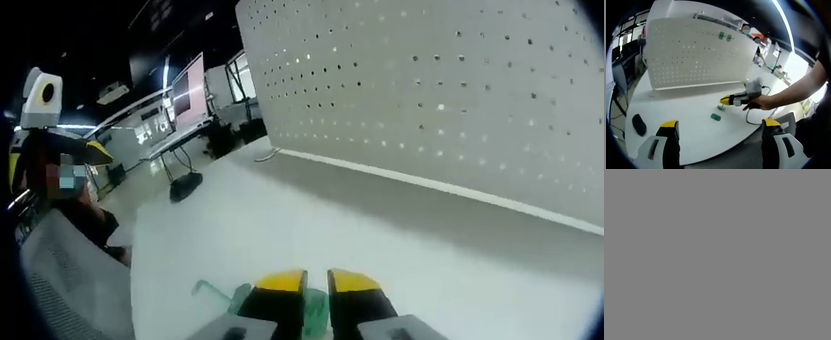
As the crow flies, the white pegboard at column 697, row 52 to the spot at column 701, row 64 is 2.8 in.
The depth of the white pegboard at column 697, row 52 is 12.9 in.
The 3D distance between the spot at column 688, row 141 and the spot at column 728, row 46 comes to 19.2 in.
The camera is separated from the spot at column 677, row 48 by 10.4 in.
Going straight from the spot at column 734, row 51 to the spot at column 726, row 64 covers 4.0 in.
